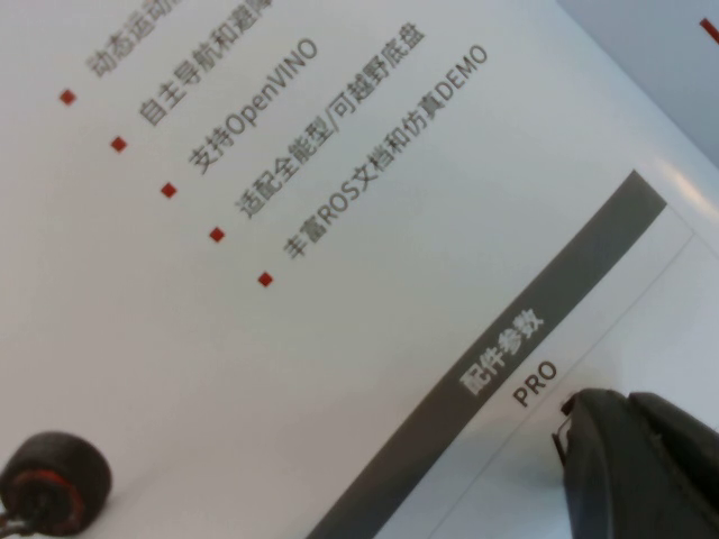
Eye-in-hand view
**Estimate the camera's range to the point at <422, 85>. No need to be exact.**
0.13 meters

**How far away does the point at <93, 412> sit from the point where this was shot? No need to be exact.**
0.11 meters

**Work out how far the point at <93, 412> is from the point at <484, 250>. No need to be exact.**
0.07 meters

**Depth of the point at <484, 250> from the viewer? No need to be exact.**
0.13 meters

